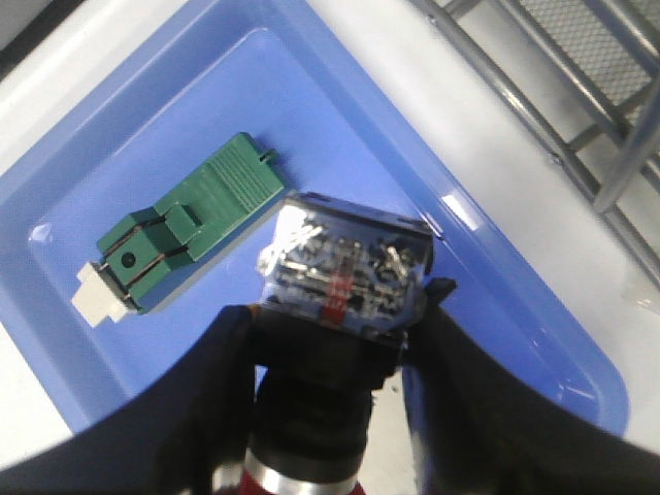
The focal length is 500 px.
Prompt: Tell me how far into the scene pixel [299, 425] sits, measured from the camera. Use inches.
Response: 4.3 inches from the camera.

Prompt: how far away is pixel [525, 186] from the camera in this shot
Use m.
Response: Roughly 0.288 meters from the viewpoint.

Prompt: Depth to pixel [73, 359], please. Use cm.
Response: The depth is 31.3 centimeters.

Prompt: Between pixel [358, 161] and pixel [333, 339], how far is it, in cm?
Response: That's roughly 20.4 centimeters.

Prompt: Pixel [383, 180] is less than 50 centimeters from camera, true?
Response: Yes

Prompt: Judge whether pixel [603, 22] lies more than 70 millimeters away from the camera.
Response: Yes

